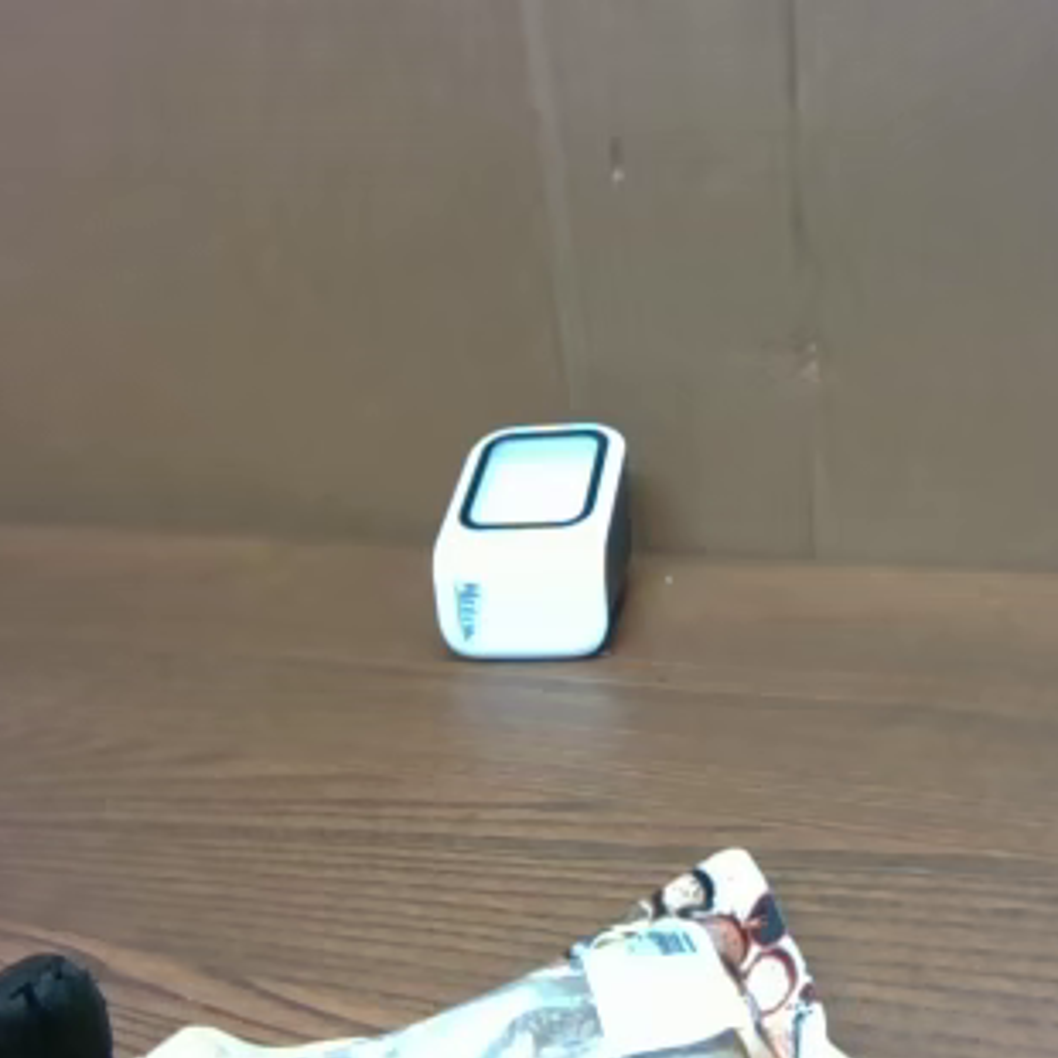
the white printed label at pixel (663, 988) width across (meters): 0.04
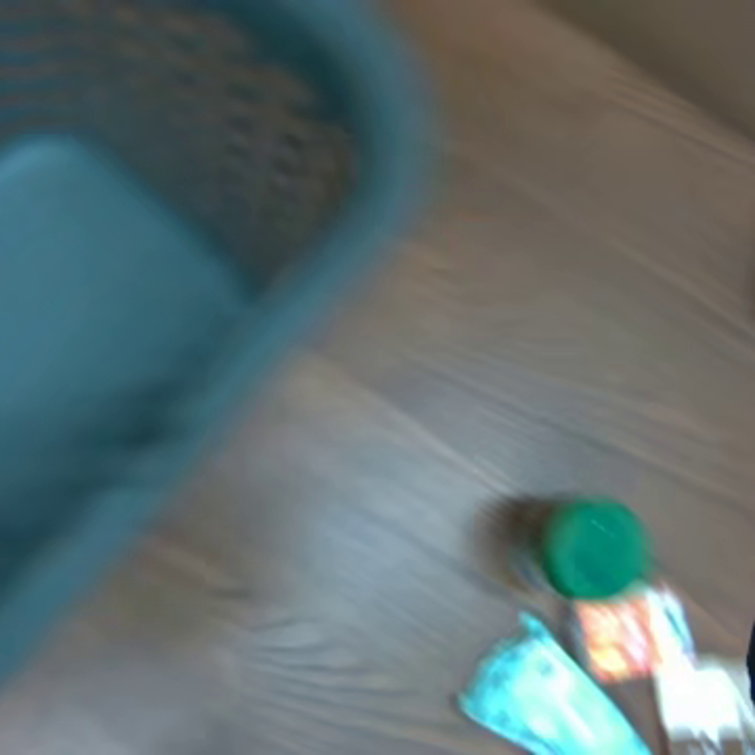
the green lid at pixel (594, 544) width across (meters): 0.07
